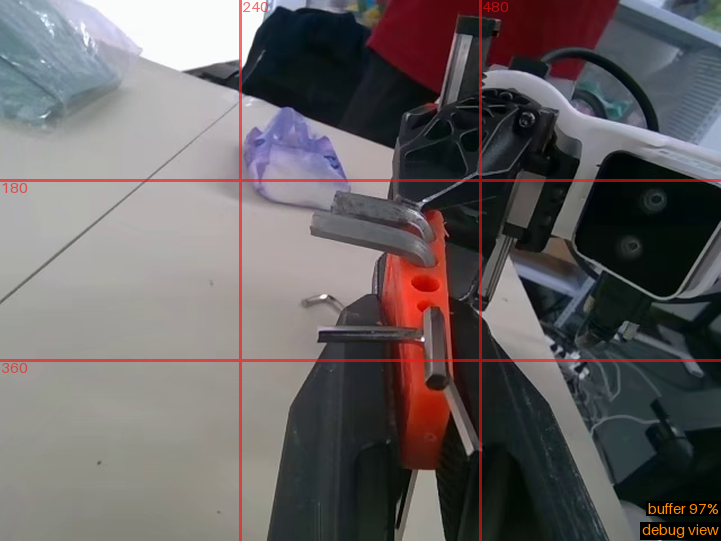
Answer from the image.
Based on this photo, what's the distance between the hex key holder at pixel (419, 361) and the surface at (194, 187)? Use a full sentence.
Going straight from the hex key holder at pixel (419, 361) to the surface at (194, 187) covers 0.377 metres.

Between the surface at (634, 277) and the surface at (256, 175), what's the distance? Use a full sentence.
As the crow flies, the surface at (634, 277) to the surface at (256, 175) is 0.334 metres.

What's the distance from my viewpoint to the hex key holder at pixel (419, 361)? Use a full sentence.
Seen from the camera, the hex key holder at pixel (419, 361) lies at a depth of 0.067 metres.

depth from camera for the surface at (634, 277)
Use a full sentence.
The camera sees the surface at (634, 277) at a depth of 0.153 metres.

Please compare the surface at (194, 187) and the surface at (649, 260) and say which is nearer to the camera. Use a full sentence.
Comparing the surface at (194, 187) and the surface at (649, 260), the smaller distance from the camera belongs to the surface at (649, 260).

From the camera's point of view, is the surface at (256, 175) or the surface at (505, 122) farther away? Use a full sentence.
In this photo, of the surface at (505, 122) and the surface at (256, 175), the more distant one is the surface at (256, 175).

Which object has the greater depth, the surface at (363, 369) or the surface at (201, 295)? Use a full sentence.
Of the surface at (363, 369) and the surface at (201, 295), the one sitting further away is the surface at (201, 295).

